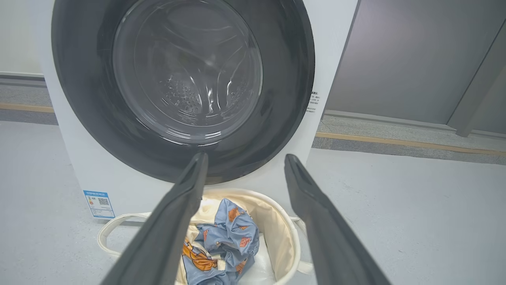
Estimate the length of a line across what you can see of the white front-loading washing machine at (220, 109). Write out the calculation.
Real size ≈ 59.9 cm
Endpoints: (54, 109), (323, 109)
Size in the image = 323 − 54 = 269 px
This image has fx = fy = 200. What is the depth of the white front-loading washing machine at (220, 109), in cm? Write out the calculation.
Depth = focal length × real size / size in the image = 200 × 59.9 / 269 = 44.5 cm
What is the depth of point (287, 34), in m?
0.341
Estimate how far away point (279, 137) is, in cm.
43.0
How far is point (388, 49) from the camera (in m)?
1.351
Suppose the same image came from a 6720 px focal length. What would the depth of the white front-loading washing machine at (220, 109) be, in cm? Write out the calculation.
Depth = focal length × real size / size in the image = 6720 × 59.9 / 269 = 1496.4 cm
